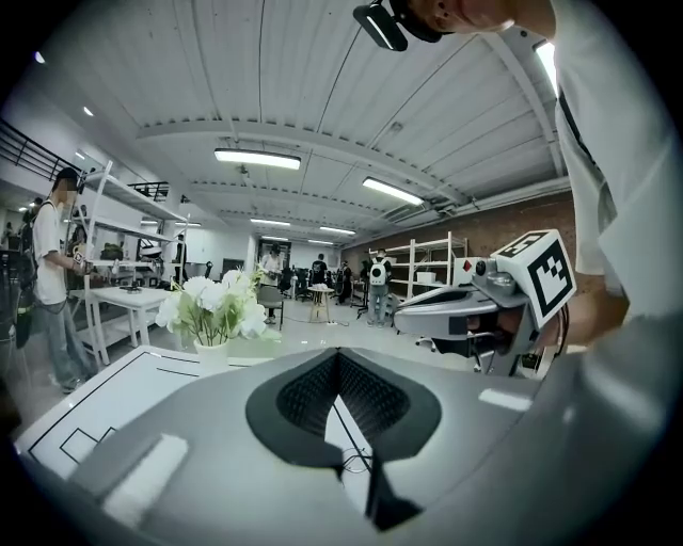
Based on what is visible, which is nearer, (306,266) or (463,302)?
(463,302)

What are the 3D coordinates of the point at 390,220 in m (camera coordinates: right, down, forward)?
(1.549, -1.389, 4.369)

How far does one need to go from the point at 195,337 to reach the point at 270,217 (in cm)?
537.6

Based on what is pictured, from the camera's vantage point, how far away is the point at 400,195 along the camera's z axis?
259.0cm

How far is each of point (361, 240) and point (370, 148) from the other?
12.874ft

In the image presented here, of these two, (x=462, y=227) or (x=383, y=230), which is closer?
(x=462, y=227)

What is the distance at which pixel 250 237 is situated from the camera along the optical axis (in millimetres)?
5100

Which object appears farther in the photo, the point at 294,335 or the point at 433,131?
the point at 294,335

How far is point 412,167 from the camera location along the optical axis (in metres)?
2.256

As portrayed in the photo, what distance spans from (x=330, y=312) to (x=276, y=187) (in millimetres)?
3487

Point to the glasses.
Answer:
(349, 465)

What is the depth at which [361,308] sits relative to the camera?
15.566 ft

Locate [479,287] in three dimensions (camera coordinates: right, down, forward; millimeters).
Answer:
(161, 21, 144)

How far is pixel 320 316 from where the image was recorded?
3915 mm

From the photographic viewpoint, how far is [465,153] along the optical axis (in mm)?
1663

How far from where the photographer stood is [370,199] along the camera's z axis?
3.791 m

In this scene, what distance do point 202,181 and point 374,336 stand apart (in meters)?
5.085

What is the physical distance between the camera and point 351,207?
13.541 ft
